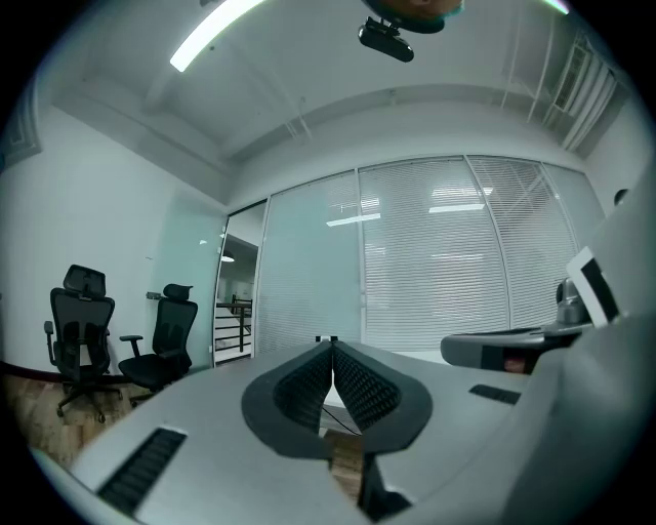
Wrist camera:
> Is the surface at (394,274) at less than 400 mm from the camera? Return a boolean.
False
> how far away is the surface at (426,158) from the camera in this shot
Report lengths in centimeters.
The camera is 107.0 cm from the surface at (426,158).
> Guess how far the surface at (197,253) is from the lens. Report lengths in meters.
I'd say 1.668 m.
